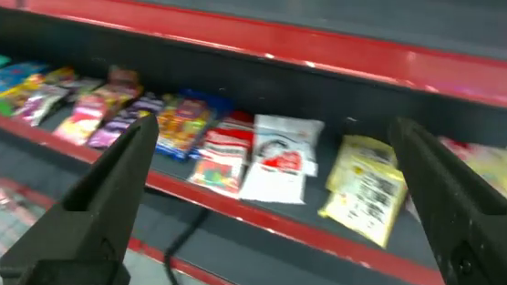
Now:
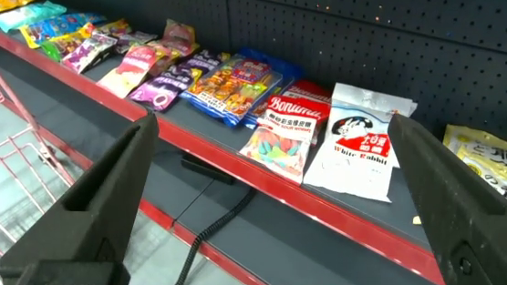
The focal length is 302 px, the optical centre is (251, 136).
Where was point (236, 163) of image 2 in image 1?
[186, 189]
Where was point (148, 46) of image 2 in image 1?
[98, 95]
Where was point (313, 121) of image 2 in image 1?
[242, 148]
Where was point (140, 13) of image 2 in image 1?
[84, 59]
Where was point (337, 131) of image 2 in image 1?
[261, 154]
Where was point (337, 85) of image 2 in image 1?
[259, 116]
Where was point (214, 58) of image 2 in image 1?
[158, 98]
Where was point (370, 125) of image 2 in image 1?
[285, 145]
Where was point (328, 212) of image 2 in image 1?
[261, 218]
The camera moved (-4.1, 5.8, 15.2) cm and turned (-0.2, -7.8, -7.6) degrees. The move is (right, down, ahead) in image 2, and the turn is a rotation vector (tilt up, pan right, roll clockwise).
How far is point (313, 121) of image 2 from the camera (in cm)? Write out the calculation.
In image 1: (242, 148)
Lens distortion: small
With the camera's turn undone = (242, 148) rotated by (0.2, 7.8, 7.6) degrees = (282, 148)
Parallax in x = 282 − 313 = -31 px
Pixels from centre = 282 − 251 = 31 px
Depth = (focal length × move right − pixels from centre × move ahead) / parallax = (302 × (-4.1) − 31 × 15.2) / (-31) = (-1238.2 − 471.2) / (-31) = -1709.4 / (-31) = 55.1 cm
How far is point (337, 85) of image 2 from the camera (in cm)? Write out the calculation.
In image 1: (259, 116)
Lens distortion: small
With the camera's turn undone = (259, 116) rotated by (0.2, 7.8, 7.6) degrees = (303, 119)
Parallax in x = 303 − 337 = -34 px
Pixels from centre = 303 − 251 = 52 px
Depth = (focal length × move right − pixels from centre × move ahead) / parallax = (302 × (-4.1) − 52 × 15.2) / (-34) = (-1238.2 − 790.4) / (-34) = -2028.6 / (-34) = 59.7 cm
